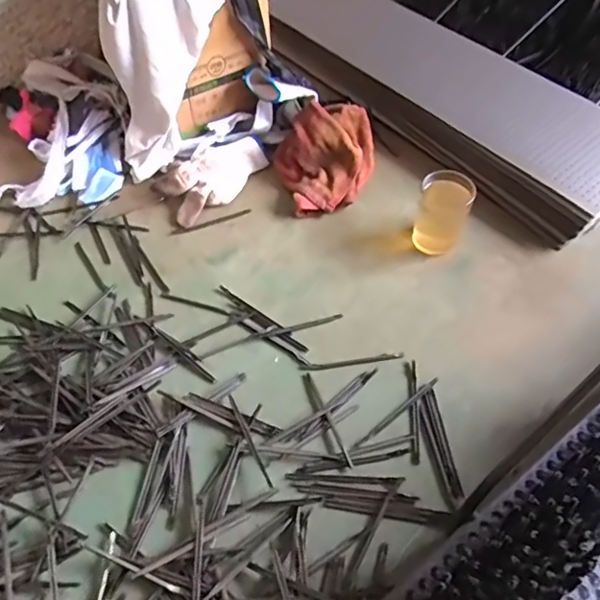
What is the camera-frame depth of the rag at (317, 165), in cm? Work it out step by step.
Opposite edges: (313, 100), (313, 215)
Physical size across the view ≈ 14.8 cm
Size in the image = 215 - 100 = 115 px
Focal length ≈ 530 px
Distance from the camera = focal length · physical size / size in the image = 530 · 14.8 / 115 = 68.2 cm
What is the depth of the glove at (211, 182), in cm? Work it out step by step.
Opposite edges: (163, 195), (255, 139)
Physical size across the view ≈ 14.2 cm
Size in the image = √((255 - 163)² + (195 - 139)²) = 108 px
Distance from the camera = focal length · physical size / size in the image = 530 · 14.2 / 108 = 69.7 cm
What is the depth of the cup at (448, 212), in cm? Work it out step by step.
Opposite edges: (451, 170), (435, 255)
Physical size across the view ≈ 9.7 cm
Size in the image = √((451 - 435)² + (255 - 170)²) = 86 px
Distance from the camera = focal length · physical size / size in the image = 530 · 9.7 / 86 = 59.8 cm
